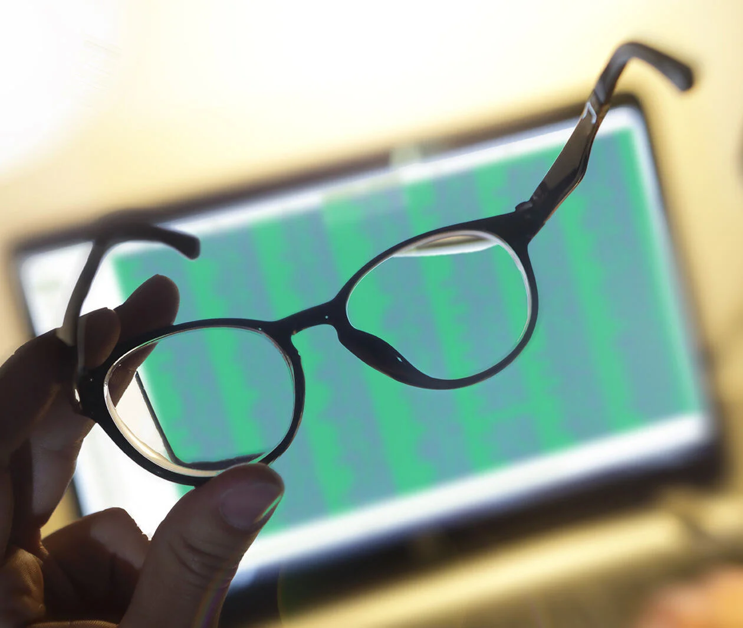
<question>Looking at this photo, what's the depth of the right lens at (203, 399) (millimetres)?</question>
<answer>Approximately 186 mm.</answer>
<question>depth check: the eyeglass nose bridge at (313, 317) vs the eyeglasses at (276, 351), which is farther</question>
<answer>Farther: the eyeglasses</answer>
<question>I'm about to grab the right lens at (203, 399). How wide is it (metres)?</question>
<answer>My estimate is 0.056 m.</answer>
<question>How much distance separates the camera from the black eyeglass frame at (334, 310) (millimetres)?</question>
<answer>Looks like 155 mm.</answer>
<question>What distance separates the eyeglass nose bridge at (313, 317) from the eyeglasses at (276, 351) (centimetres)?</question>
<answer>Somewhere around 3.4 cm.</answer>
